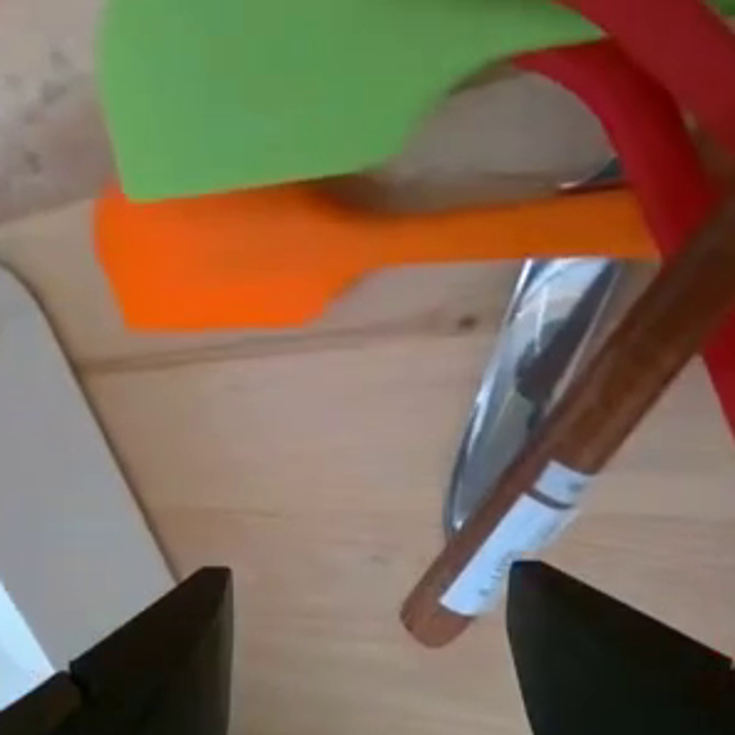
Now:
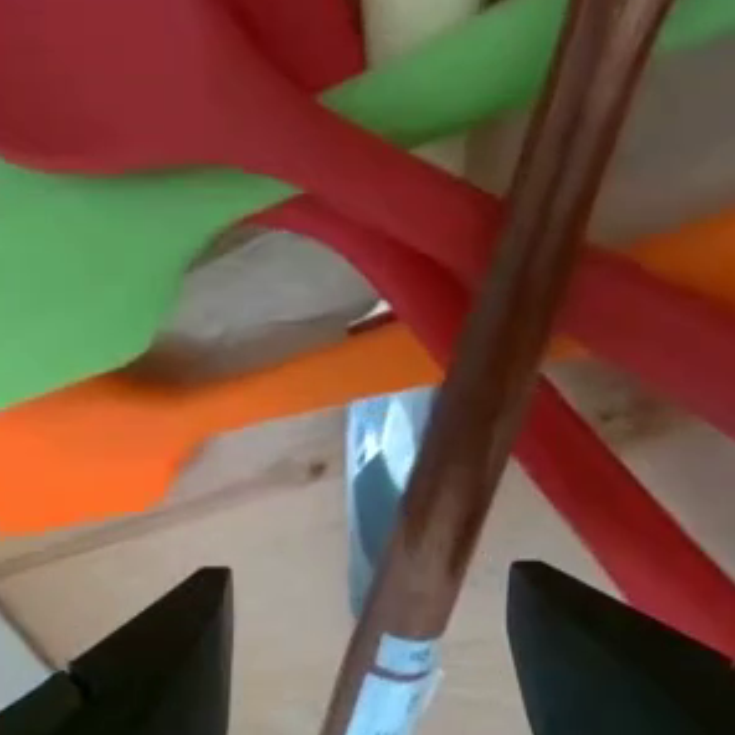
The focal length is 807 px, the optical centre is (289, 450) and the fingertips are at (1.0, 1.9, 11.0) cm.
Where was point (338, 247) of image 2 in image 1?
[595, 106]
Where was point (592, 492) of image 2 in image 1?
out of view
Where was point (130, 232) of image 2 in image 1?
[411, 40]
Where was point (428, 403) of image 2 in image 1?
[606, 277]
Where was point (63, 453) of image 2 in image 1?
[229, 256]
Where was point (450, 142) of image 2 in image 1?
out of view
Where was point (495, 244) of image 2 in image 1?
out of view
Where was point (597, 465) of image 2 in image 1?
out of view
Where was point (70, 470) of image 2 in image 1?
[230, 275]
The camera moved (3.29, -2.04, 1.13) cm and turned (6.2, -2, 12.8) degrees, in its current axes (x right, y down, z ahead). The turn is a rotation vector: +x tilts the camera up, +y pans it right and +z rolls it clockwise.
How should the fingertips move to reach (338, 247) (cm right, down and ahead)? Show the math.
Same point in image 1: (595, 106)
Lens distortion: small
Without the rotation = (595, 106) rotated by (-6.2, 2, -12.8) degrees = (541, 142)
Shift in x = 541 - 338 = 203 px
Pixels from centre = 541 - 289 = 252 px
Depth = (focal length * move right - pixels from centre * move ahead) / shift = (807 * 3.29 - 252 * 1.13) / 203 = (2655.03 - 284.76) / 203 = 2370.27 / 203 = 11.7 cm
Right of the camera = (x - centre x) * depth / focal length = (338 - 289) * 11.7 / 807 = 0.7 cm
Down from the camera = (y - centre y) * depth / focal length = (247 - 450) * 11.7 / 807 = -2.9 cm
Offset = (right, down, depth) - fingertips = (0.7, -2.9, 11.7) - (1.0, 1.9, 11.0) = (-0.3, -4.8, 0.7) cm
If I closed now, would that point be between the fingertips? no
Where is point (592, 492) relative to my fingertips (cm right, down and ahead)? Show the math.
Same point in image 1: out of view, so can't triangulate
Depth: about 11.3 cm
Right of the camera = (x - centre x) * depth / focal length = (592 - 289) * 11.3 / 807 = 4.2 cm
Down from the camera = (y - centre y) * depth / focal length = (492 - 450) * 11.3 / 807 = 0.6 cm
Offset = (right, down, depth) - fingertips = (4.2, 0.6, 11.3) - (1.0, 1.9, 11.0) = (3.2, -1.3, 0.3) cm
If I closed now, would that point be between the fingertips? maybe
